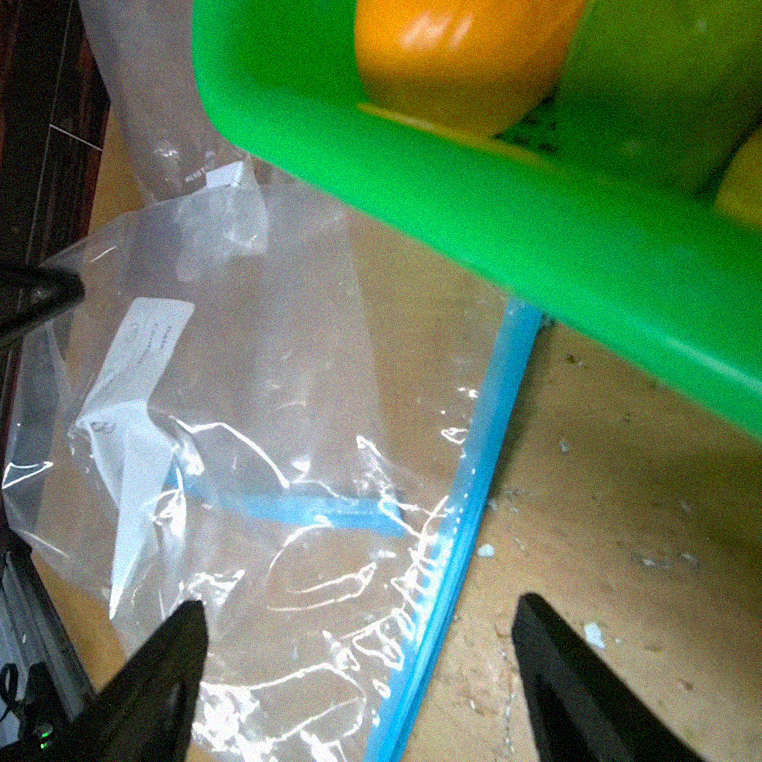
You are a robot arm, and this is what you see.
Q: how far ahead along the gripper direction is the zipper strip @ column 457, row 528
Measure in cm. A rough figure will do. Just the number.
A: 5
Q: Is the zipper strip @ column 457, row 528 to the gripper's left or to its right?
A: right
